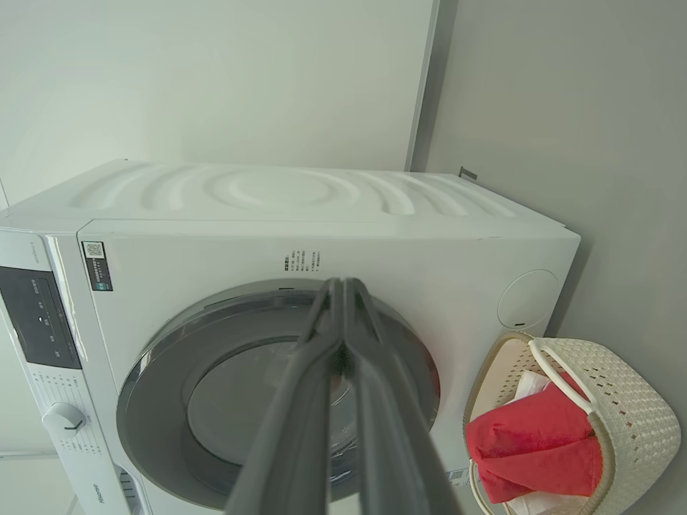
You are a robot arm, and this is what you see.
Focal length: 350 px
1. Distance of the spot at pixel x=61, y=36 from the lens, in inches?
25.4 in.
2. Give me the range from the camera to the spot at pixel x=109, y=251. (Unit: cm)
30.3 cm.
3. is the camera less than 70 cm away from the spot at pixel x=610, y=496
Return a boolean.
True
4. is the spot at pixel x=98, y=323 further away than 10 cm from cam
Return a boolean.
True
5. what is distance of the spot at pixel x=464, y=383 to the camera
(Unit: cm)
44.8 cm.
